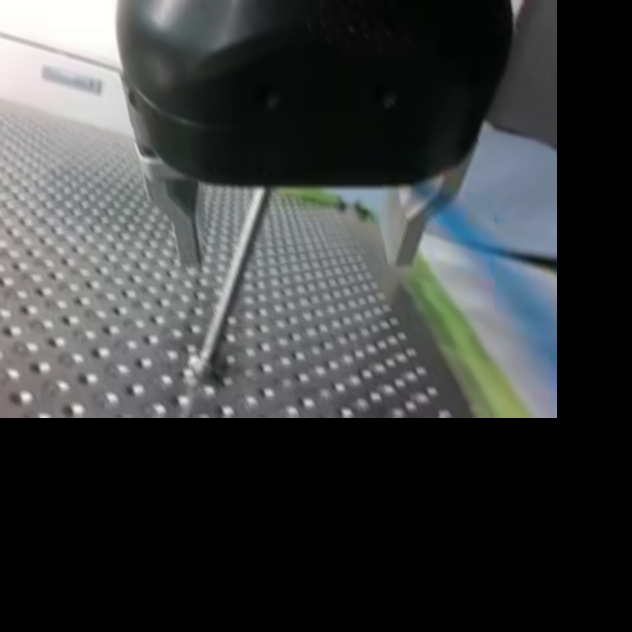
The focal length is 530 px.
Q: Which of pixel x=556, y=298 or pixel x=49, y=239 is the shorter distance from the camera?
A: pixel x=49, y=239
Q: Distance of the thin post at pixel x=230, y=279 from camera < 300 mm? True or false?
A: true
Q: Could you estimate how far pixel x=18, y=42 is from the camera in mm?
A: approx. 1041 mm
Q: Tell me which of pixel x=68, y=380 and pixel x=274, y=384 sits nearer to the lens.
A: pixel x=68, y=380
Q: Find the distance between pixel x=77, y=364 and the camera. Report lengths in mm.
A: approx. 224 mm
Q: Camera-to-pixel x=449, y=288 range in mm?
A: approx. 505 mm
